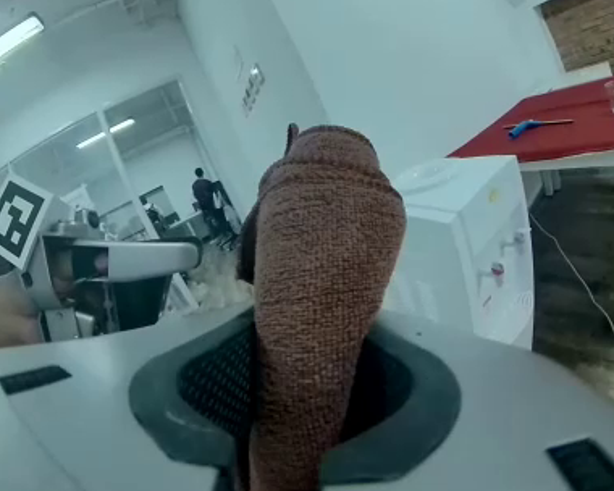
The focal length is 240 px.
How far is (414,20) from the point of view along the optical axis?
74.6 centimetres

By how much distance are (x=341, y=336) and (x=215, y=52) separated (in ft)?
6.51

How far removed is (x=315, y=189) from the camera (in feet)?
0.25

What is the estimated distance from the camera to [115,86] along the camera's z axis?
1.72 meters

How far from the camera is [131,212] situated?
2.17 m

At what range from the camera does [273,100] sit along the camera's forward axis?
3.174 ft

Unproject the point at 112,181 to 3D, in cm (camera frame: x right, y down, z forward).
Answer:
(-199.2, -55.0, 201.8)

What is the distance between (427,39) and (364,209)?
1.26m

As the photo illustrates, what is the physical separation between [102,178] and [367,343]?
290.4 centimetres

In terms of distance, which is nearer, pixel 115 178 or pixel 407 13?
pixel 407 13

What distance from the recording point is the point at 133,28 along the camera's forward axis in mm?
1563

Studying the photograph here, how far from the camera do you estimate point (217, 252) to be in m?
4.28

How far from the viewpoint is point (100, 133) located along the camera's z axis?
1.84m

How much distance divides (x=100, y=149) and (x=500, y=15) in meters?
3.78

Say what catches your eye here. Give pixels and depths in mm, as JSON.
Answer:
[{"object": "brown cloth", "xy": [319, 283], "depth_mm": 73}]

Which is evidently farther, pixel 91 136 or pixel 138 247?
pixel 91 136

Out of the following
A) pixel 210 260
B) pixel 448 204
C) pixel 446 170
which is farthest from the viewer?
pixel 210 260

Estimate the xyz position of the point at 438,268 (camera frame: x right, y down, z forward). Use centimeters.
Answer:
(25.1, 5.3, 44.9)
